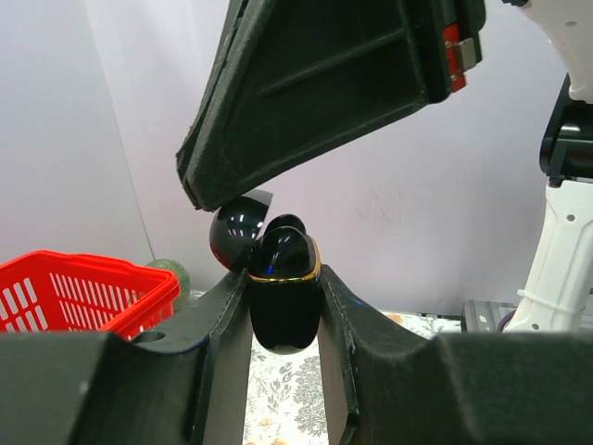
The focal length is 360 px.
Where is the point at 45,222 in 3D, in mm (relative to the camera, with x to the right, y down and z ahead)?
(-460, -5, 679)

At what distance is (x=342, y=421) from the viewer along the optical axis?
0.070m

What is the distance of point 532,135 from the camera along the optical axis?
22.48 inches

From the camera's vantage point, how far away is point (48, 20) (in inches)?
26.45

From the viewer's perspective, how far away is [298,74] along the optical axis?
0.106 meters

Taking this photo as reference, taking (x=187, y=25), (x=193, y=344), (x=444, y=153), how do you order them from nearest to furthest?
(x=193, y=344)
(x=444, y=153)
(x=187, y=25)

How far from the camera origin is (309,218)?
75.7 centimetres

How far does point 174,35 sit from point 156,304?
0.534 meters

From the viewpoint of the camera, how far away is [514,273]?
0.669 metres

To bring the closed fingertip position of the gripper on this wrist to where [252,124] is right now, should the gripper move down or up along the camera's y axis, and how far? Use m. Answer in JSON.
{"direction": "up", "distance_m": 0.047}

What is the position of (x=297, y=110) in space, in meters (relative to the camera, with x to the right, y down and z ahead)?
(0.003, -0.034, 0.108)

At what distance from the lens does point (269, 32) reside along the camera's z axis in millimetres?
100

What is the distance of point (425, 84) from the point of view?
116 mm

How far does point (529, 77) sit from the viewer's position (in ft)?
1.772

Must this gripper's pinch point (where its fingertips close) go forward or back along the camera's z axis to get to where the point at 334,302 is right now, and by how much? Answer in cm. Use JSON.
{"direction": "back", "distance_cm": 5.0}

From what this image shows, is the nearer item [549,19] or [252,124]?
[252,124]

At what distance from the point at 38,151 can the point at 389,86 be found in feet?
2.434

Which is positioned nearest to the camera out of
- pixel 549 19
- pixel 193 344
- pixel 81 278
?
pixel 193 344

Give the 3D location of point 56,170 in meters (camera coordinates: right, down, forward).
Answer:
(-0.451, -0.108, 0.698)

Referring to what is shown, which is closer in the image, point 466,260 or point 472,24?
point 472,24

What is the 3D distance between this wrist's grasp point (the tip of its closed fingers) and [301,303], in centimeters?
3.3

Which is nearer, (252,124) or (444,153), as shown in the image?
(252,124)

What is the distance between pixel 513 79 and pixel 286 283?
602mm

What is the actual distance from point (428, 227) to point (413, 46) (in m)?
0.617

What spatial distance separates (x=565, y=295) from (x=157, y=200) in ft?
2.606

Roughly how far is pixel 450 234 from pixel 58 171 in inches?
29.91

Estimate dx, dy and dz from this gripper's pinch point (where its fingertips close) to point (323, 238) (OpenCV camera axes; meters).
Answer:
(0.074, 0.009, 0.615)
